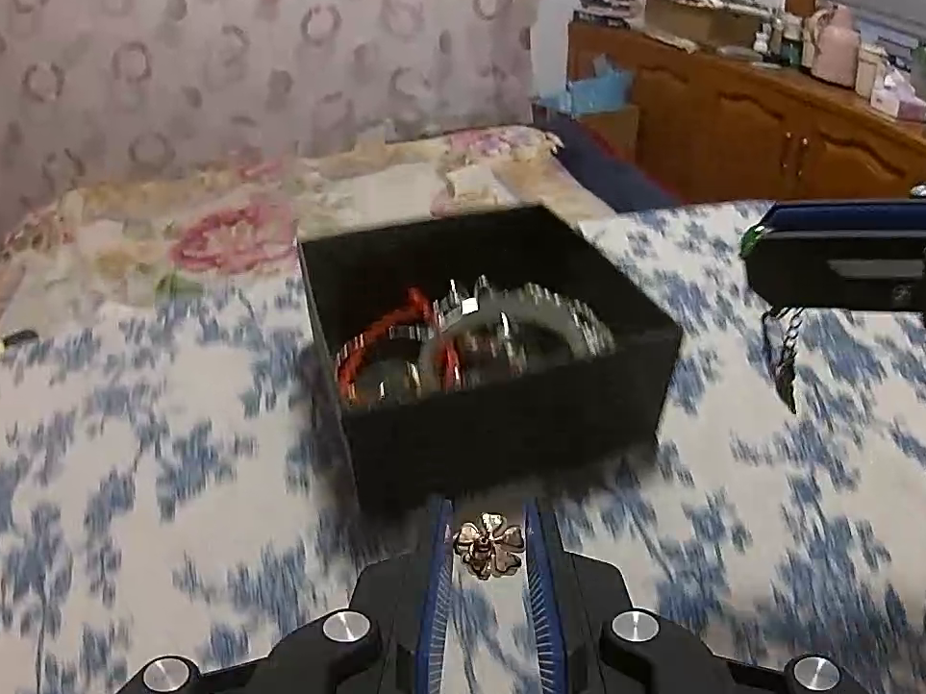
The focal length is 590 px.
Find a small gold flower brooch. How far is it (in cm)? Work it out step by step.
Position in the image: (489, 544)
Opposite edges: (489, 511), (489, 579)
Apparent size = 579 - 511 = 68 px
True size ~ 1.6 cm
Distance = focal length * true size / apparent size = 590 * 1.6 / 68 = 13.9 cm
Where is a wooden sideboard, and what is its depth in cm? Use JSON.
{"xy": [779, 137], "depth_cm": 137.7}
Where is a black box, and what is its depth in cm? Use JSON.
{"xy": [492, 344], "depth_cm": 27.0}
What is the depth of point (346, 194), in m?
1.152
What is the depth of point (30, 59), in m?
1.274
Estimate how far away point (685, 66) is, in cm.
160.9
